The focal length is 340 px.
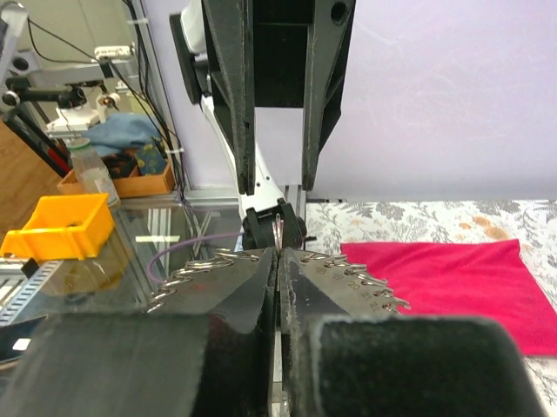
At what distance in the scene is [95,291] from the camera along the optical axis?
0.585 m

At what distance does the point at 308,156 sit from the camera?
15.5 centimetres

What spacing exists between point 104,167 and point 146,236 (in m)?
0.192

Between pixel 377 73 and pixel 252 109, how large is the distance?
585 millimetres

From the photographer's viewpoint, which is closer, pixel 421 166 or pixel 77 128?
pixel 421 166

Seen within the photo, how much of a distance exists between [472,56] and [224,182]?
0.578m

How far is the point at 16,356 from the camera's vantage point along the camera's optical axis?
477 mm

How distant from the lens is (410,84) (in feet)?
2.176

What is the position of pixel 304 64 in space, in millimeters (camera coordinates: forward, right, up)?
(193, 13, 84)

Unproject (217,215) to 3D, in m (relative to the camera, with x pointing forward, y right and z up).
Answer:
(0.753, -0.142, -0.006)

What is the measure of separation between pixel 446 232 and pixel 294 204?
312 mm

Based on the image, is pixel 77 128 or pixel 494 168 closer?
pixel 494 168

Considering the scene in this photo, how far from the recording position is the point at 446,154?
0.740m

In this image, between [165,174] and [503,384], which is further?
[165,174]

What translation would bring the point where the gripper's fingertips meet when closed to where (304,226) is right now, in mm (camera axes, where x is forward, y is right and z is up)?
(365, 35, -2)

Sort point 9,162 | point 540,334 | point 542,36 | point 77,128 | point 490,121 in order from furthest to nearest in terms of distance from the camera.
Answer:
point 9,162
point 77,128
point 490,121
point 542,36
point 540,334

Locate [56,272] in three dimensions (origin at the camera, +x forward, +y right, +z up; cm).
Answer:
(63.2, -42.2, -11.3)

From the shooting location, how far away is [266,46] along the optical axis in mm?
185

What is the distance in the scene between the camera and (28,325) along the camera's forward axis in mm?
517

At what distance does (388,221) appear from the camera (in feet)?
2.240

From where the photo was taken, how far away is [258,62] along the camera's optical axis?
192 millimetres

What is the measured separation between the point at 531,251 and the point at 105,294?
0.741 m

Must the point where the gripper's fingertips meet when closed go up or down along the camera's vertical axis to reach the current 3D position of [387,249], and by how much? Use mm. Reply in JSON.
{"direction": "down", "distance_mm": 46}

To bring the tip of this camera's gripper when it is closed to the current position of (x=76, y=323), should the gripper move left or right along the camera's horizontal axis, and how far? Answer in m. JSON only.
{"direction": "left", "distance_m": 0.020}

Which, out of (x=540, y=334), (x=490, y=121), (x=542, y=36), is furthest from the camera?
(x=490, y=121)

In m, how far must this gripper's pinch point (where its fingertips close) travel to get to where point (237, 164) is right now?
0.045
